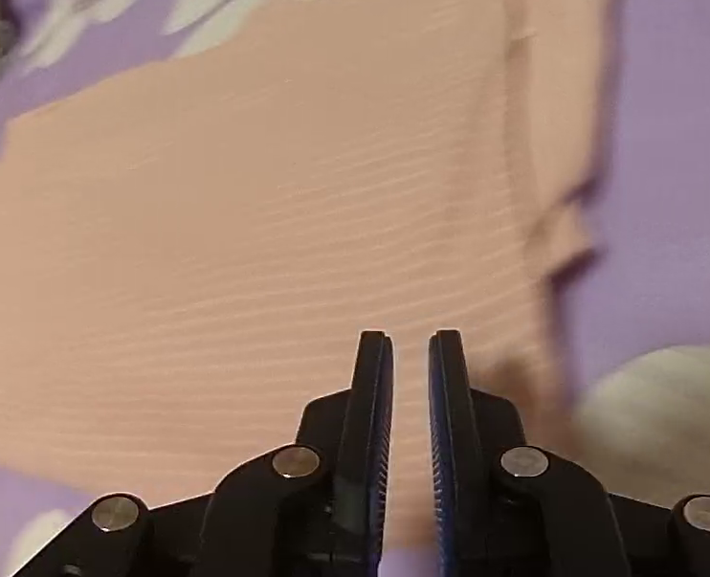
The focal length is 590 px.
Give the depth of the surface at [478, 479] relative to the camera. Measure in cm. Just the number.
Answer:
7.8
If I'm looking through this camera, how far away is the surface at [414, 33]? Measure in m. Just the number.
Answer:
0.233
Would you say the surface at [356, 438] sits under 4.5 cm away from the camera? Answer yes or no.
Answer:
no
